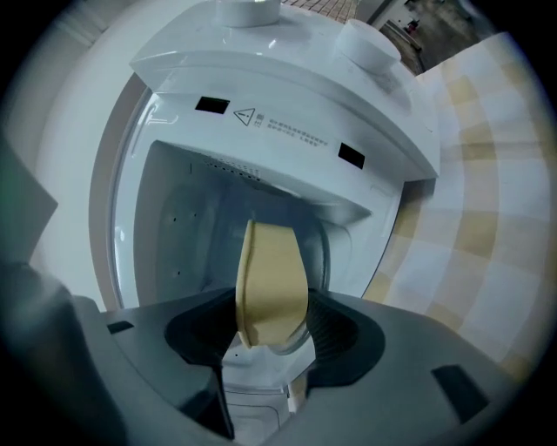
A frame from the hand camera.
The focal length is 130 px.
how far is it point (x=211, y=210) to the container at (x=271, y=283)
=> 25.7 centimeters
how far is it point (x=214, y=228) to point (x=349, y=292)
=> 30.7 centimeters
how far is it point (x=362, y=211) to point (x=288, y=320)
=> 10.1 centimeters
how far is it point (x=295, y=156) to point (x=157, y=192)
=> 12.0 centimeters
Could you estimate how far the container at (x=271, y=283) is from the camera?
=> 8.1 centimeters
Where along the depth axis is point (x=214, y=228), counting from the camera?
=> 30.9 centimeters
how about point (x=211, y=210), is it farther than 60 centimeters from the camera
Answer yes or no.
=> No
